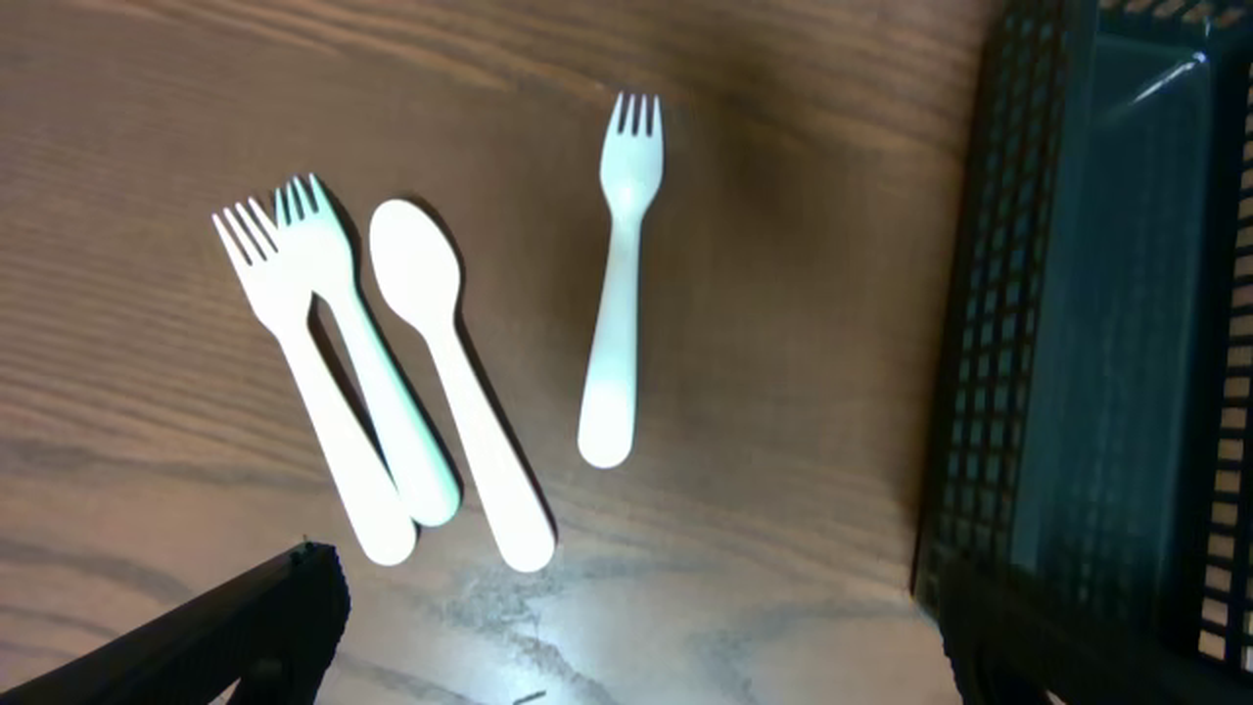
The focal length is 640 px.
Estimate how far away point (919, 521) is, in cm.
26.2
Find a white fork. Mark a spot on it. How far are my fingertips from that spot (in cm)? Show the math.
Where the fingertips would meet: pixel (625, 579), depth: about 9.5 cm
White fork: pixel (633, 155), depth: about 26.6 cm
Forward = object depth - fingertip depth = 26.6 - 9.5 = 17.1 cm
Right of the fingertips: about 0.2 cm
Down from the fingertips: about -11.7 cm
Straight-line distance = sqrt(forward^2 + right^2 + down^2) = sqrt(17.1^2 + 0.2^2 + (-11.7)^2) = 20.7 cm
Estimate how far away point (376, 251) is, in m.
0.26
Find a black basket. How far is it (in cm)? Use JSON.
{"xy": [1089, 463], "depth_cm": 26.3}
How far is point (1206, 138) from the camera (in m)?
0.28
